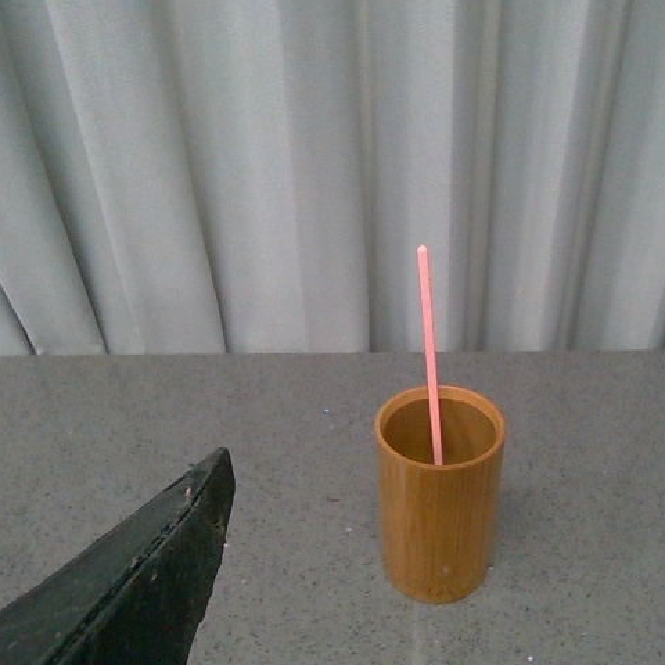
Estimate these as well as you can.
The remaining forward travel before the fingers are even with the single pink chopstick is 246 millimeters.
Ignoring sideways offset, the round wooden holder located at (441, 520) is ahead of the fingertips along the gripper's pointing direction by 164 millimeters.
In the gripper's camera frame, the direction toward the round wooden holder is down.
